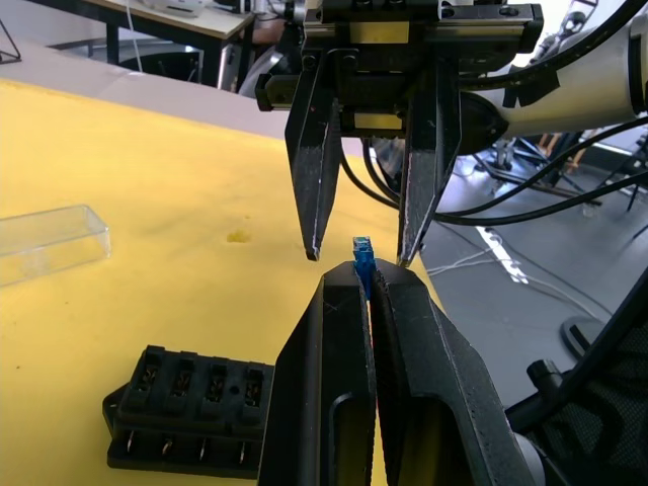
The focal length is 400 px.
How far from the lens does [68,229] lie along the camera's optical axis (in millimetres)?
253

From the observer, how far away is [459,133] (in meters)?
0.122

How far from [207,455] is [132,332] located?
0.090 meters

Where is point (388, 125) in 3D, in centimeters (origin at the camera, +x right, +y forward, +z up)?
(2.6, 15.9, 4.6)

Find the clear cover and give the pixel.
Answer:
[52, 240]

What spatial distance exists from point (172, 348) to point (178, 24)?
3.888ft

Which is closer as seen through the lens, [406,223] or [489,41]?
[406,223]

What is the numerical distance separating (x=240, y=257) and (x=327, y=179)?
0.612 ft

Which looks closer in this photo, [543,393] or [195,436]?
[195,436]

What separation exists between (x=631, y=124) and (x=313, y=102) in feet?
0.772

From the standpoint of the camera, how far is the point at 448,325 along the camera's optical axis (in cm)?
6.9

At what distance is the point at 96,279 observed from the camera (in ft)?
0.815

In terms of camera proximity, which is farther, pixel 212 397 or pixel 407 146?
pixel 212 397

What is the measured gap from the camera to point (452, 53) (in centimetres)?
13.6

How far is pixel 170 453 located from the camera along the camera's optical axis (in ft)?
0.543

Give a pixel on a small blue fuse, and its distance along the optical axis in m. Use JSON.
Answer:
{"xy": [362, 253], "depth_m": 0.099}

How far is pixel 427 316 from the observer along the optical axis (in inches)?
2.73

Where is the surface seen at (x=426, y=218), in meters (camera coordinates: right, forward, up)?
(0.027, 0.106, 0.006)

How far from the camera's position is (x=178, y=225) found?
312 mm
